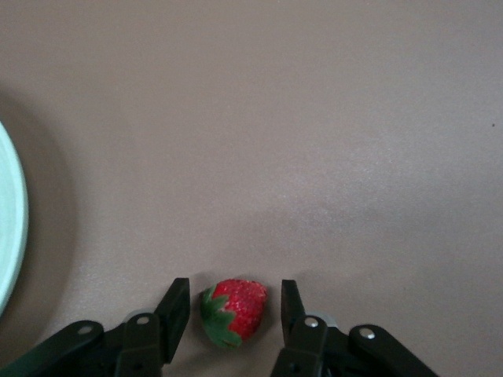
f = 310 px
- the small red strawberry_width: 0.030 m
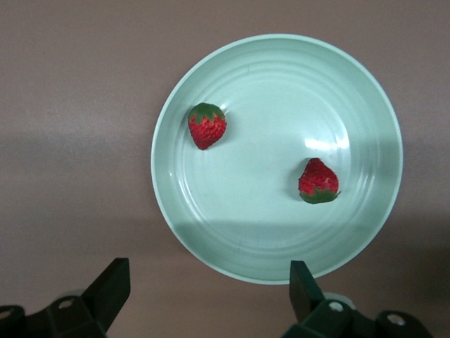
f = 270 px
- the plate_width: 0.196 m
